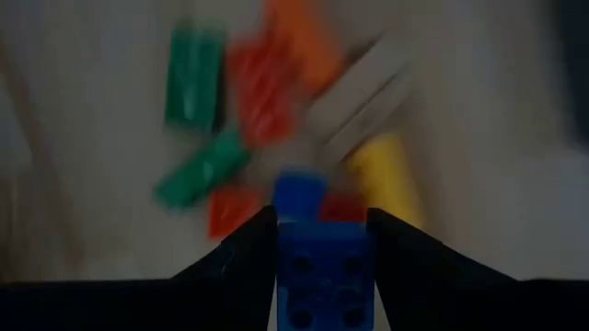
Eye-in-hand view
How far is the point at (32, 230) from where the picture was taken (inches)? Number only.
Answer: 8.6
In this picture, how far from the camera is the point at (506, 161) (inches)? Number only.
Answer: 8.8
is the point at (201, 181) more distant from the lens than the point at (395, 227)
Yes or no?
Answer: Yes
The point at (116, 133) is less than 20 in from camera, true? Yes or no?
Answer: Yes
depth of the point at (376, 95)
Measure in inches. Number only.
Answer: 7.7
